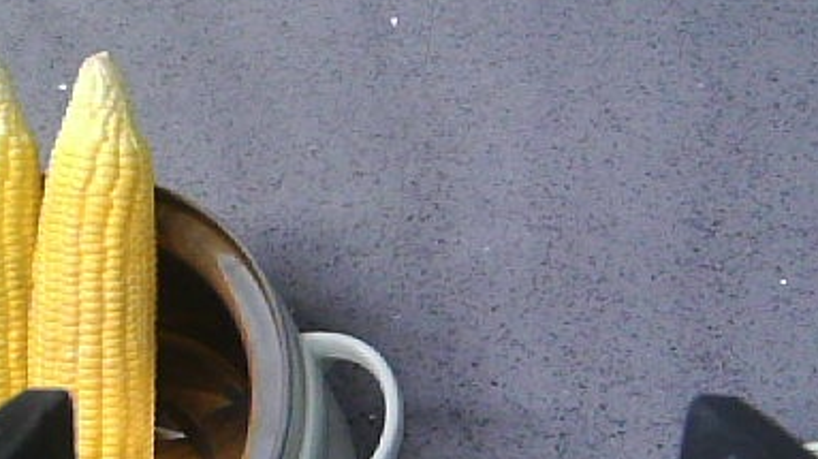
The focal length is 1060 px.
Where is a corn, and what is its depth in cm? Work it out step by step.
Pixel: (90, 344)
Edge pixels: (33, 288), (154, 288)
Size in pixels = 154 - 33 = 121 px
Physical size ~ 4.5 cm
Distance = focal length * physical size / size in pixels = 1060 * 4.5 / 121 = 39.4 cm
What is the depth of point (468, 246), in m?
0.562
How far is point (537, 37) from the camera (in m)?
0.656
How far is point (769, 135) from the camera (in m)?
0.574
